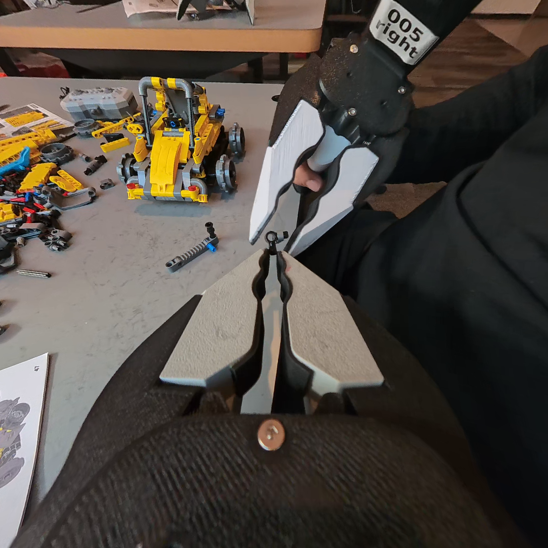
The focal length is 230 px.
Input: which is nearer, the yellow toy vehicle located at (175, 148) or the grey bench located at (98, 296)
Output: grey bench
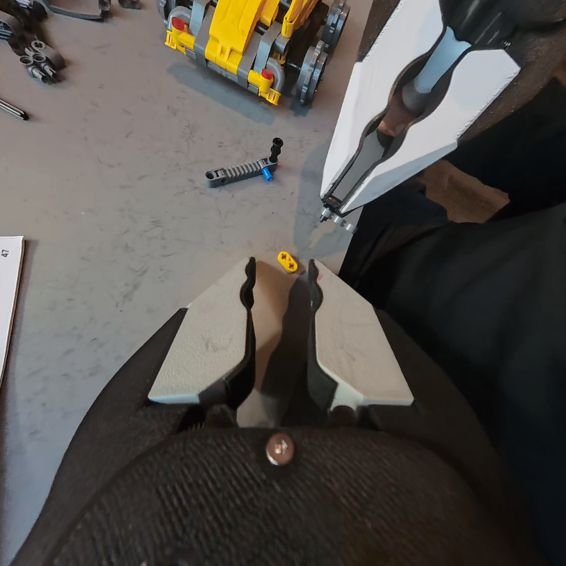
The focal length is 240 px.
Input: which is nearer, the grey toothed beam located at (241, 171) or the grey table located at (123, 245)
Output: grey table
